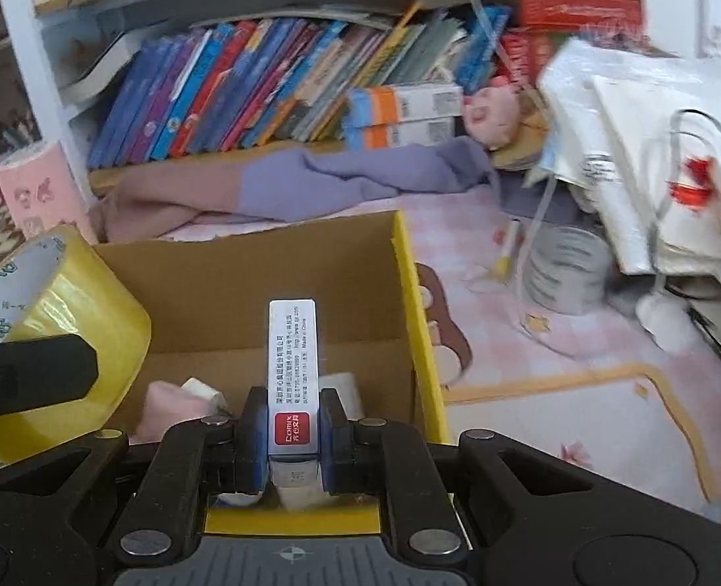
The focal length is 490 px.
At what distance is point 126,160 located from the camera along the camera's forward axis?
68.1 cm

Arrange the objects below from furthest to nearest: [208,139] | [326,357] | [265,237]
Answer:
1. [208,139]
2. [326,357]
3. [265,237]

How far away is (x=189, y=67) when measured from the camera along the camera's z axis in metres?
0.605

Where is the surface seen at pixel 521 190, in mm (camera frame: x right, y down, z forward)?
(194, -119, 559)

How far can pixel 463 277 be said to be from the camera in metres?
0.462

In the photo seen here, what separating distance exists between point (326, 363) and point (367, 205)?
0.869 feet

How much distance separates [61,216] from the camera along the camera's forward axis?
47.1 centimetres

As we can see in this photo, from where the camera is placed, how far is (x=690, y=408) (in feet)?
1.013

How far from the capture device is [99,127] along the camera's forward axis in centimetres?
66.7

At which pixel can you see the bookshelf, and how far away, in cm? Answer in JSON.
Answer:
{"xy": [280, 88], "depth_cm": 62.9}

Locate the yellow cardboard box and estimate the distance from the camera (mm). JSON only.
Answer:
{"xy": [421, 317], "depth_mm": 241}

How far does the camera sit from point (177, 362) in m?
0.390

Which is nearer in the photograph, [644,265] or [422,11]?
[644,265]

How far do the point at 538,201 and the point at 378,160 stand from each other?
200 mm

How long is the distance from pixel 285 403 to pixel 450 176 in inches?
20.40

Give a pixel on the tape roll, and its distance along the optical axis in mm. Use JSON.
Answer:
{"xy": [41, 331], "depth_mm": 118}

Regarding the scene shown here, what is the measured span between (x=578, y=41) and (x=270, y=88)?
1.334 feet

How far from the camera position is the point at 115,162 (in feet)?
2.240

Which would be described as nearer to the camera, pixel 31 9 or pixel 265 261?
pixel 265 261

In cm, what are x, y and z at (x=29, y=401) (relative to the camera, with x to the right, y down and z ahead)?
(-8.4, 2.9, 10.4)

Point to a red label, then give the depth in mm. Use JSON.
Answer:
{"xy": [292, 429], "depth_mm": 118}
